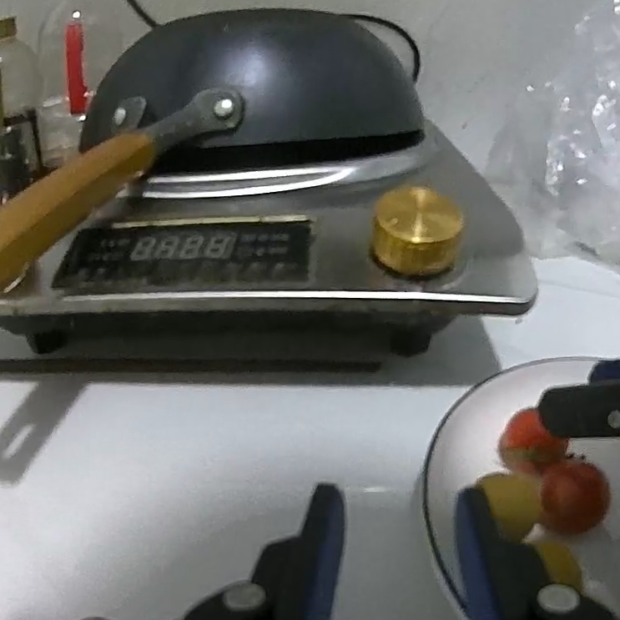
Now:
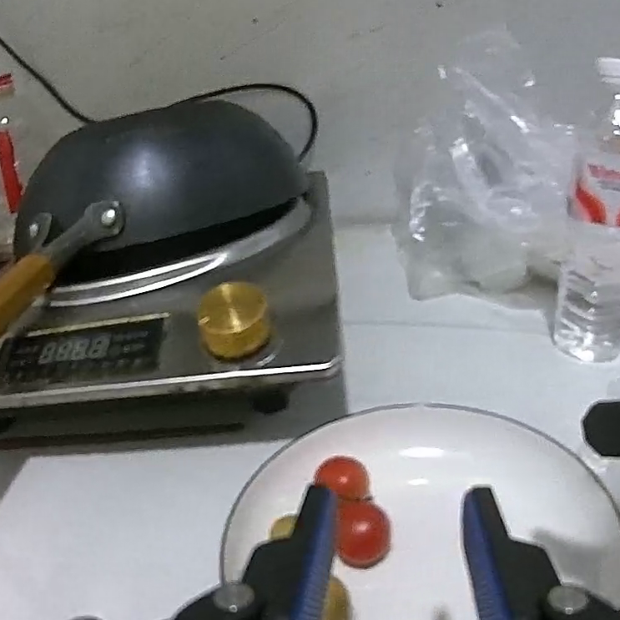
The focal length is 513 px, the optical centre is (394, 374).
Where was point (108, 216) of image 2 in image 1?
[224, 106]
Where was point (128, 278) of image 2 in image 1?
[241, 175]
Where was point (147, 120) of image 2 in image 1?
[262, 14]
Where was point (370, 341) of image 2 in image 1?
hidden
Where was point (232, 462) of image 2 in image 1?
[372, 407]
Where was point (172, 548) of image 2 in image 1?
hidden
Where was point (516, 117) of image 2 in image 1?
out of view
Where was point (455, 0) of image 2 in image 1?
out of view
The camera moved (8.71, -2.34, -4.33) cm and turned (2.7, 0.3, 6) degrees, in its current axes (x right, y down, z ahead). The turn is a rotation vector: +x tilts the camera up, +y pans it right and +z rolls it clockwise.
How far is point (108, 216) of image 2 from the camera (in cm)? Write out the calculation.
In image 1: (224, 106)
Lens distortion: too large to triangulate
Depth ~ 32.1 cm
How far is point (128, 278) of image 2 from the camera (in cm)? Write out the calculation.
In image 1: (241, 175)
Lens distortion: too large to triangulate
Depth ~ 30.4 cm
